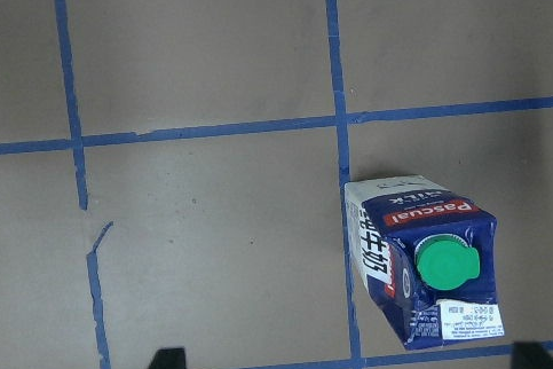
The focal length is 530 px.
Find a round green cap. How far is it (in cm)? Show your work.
Pixel: (447, 261)
Edges: (416, 262), (479, 262)
Apparent size = 479 - 416 = 63 px
Real size: about 3.7 cm
Depth = focal length * real size / apparent size = 530 * 3.7 / 63 = 31.1 cm
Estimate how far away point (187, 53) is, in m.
0.485
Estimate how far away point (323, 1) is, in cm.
48.3
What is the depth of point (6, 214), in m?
0.499
